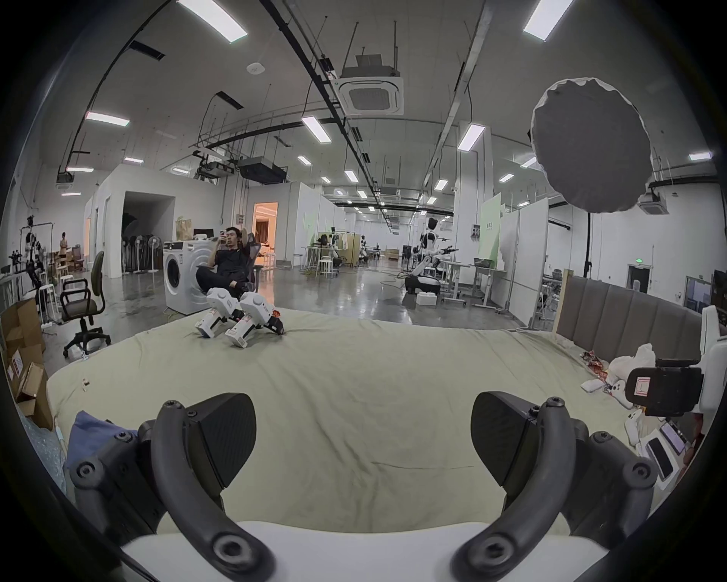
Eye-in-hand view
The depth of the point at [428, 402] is 0.5 meters.
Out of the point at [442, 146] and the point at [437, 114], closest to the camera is the point at [437, 114].
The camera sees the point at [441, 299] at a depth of 3.7 meters.
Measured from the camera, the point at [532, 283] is 2.3 meters away.
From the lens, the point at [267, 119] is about 4.1 meters away.
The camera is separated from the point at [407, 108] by 4.1 meters.
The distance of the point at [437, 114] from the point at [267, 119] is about 4.5 meters.
